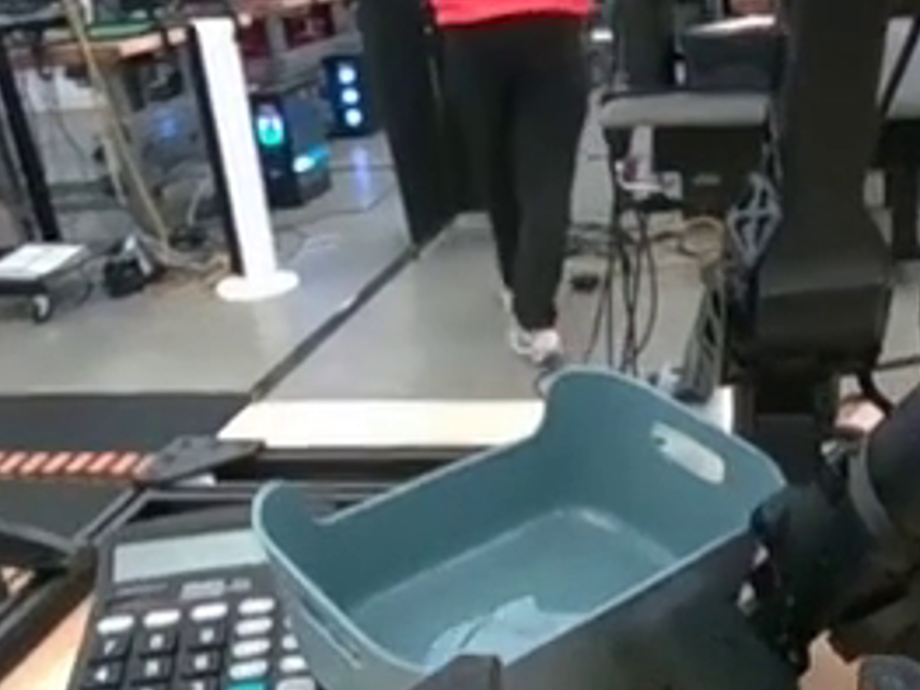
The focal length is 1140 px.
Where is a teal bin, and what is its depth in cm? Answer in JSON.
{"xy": [554, 551], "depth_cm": 55.7}
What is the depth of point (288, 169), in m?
4.908
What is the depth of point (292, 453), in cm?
69.8
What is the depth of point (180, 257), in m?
4.485
